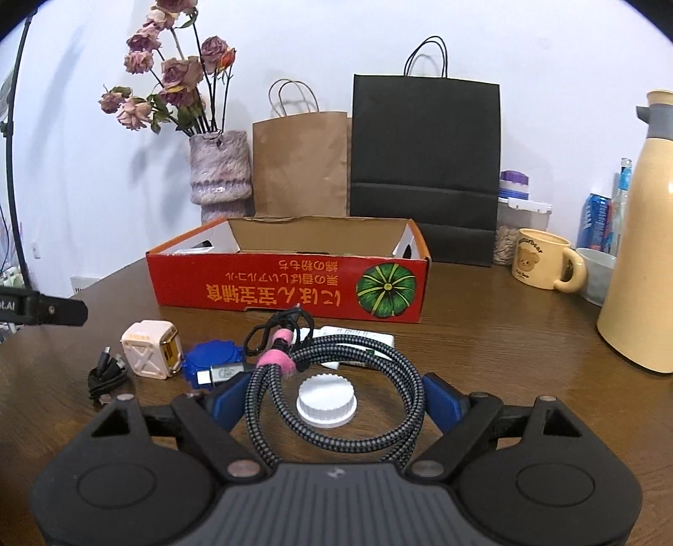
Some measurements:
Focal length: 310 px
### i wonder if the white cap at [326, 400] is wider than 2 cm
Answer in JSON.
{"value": true}

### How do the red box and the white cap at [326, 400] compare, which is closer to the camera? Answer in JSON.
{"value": "white cap"}

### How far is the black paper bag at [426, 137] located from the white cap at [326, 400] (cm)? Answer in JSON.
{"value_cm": 44.3}

